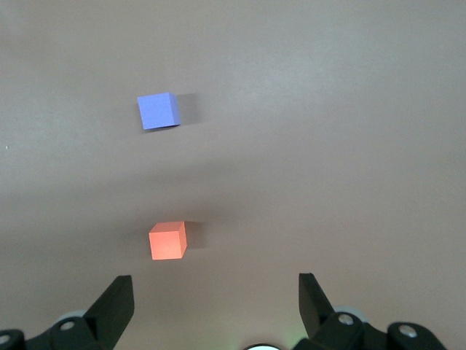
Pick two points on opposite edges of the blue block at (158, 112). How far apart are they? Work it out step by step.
Physical span ≈ 6.0 cm
Opposite edges: (156, 94), (161, 127)
Span in the image = √((161 − 156)² + (127 − 94)²) = 33 px
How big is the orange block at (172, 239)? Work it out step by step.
Physical span ≈ 7.3 cm
Opposite edges: (150, 241), (186, 239)
Span in the image = √((186 − 150)² + (241 − 239)²) = 36 px
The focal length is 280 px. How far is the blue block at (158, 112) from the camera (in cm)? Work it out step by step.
Distance = focal length × physical span ÷ span in the image = 280 × 6.0 ÷ 33 = 50.9 cm
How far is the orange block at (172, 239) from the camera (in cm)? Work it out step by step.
Distance = focal length × physical span ÷ span in the image = 280 × 7.3 ÷ 36 = 56.8 cm
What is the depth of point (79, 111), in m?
0.58
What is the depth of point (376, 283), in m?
0.65
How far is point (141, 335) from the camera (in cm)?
69.1
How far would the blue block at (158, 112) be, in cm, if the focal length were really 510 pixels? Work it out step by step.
Distance = focal length × physical span ÷ span in the image = 510 × 6.0 ÷ 33 = 92.7 cm
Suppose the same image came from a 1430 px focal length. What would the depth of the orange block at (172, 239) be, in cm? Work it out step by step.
Distance = focal length × physical span ÷ span in the image = 1430 × 7.3 ÷ 36 = 290.0 cm
